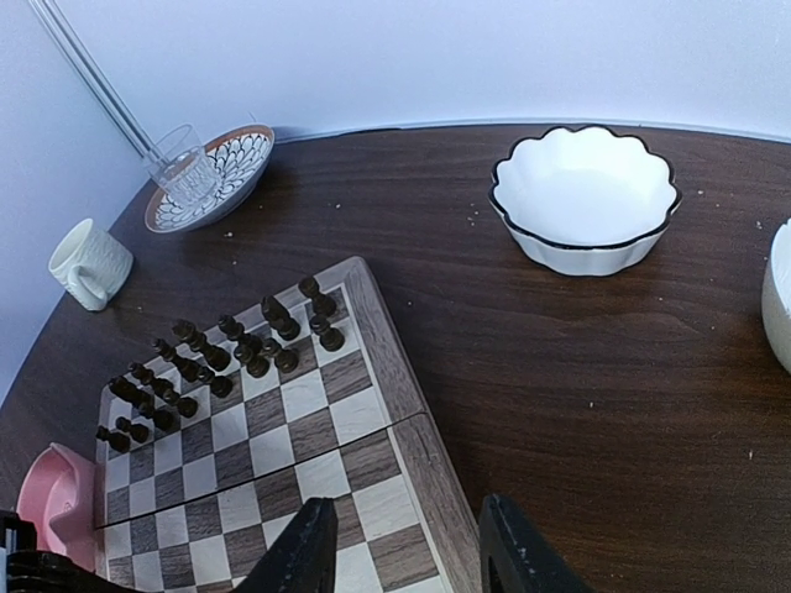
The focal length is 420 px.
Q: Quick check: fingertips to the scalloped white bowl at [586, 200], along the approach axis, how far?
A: roughly 251 millimeters
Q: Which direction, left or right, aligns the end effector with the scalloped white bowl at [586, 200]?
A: right
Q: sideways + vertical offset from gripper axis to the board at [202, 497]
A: left 134 millimeters / down 131 millimeters
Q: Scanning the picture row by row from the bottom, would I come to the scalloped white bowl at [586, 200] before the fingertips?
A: no
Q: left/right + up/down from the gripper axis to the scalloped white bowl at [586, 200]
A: right 146 millimeters / up 31 millimeters
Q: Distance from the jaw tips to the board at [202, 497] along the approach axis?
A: roughly 97 millimeters
